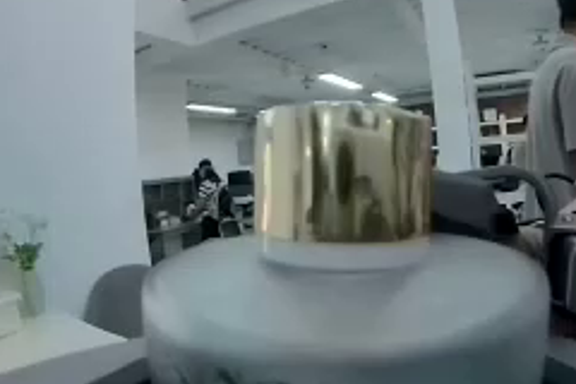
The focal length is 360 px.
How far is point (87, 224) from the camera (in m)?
0.993
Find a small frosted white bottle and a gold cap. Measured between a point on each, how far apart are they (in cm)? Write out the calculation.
Small frosted white bottle: pixel (346, 368), depth ≈ 5.0 cm
Gold cap: pixel (346, 171), depth ≈ 6.7 cm
Gap across the image ≈ 2.9 cm
Depth gap = 6.7 − 5.0 = 1.7 cm
Total distance = √(gap across the image² + depth gap²) = √(2.9² + 1.7²) = 3.4 cm
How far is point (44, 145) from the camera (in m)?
0.876
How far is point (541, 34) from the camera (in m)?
3.844
